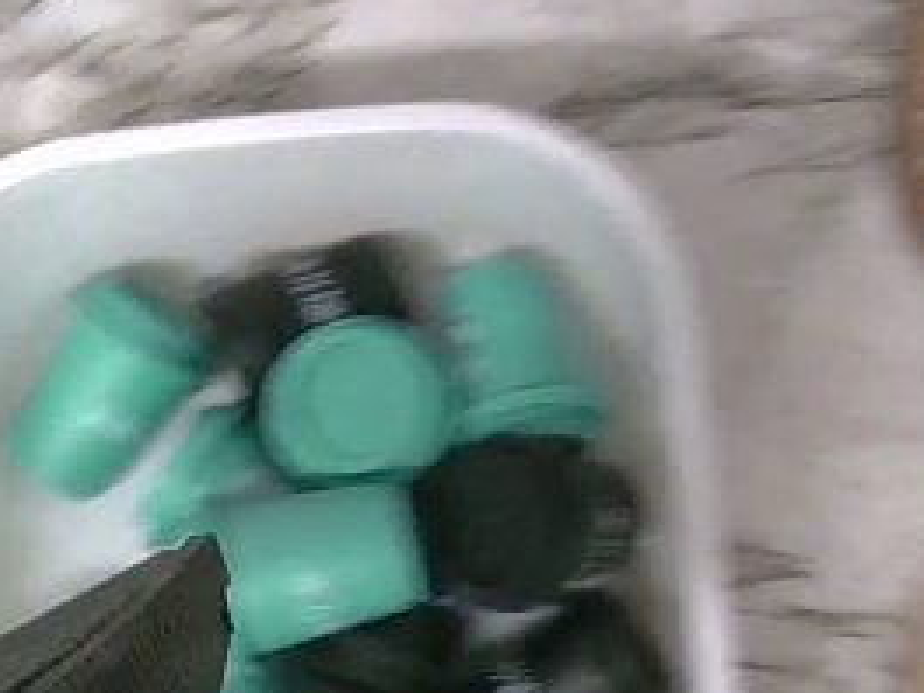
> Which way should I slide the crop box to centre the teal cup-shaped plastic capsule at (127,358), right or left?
left
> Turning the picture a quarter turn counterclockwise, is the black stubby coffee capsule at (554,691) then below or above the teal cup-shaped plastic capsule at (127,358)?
above
